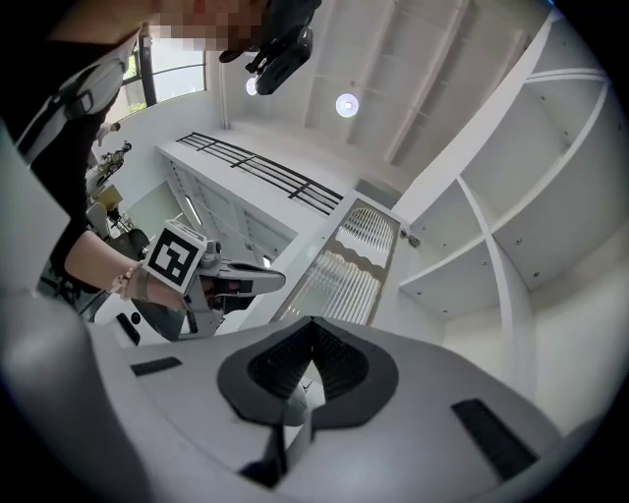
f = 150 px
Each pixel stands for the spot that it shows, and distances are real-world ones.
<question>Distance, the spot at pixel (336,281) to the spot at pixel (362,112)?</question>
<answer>~443.6 cm.</answer>
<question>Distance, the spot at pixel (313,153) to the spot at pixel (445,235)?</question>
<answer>~383.1 cm.</answer>
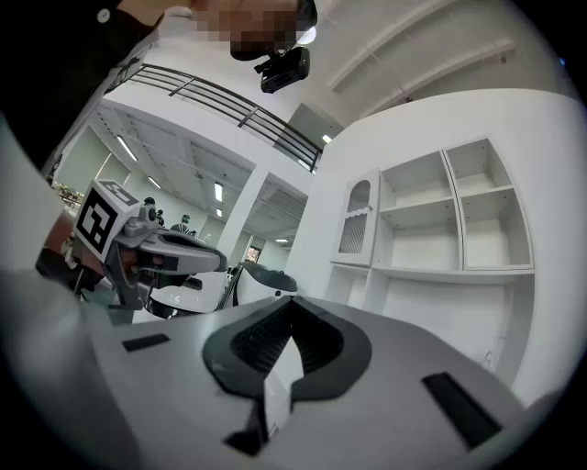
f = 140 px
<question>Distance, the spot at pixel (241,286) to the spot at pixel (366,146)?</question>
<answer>~198.2 cm.</answer>
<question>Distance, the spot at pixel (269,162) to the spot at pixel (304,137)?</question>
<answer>~119.6 cm.</answer>
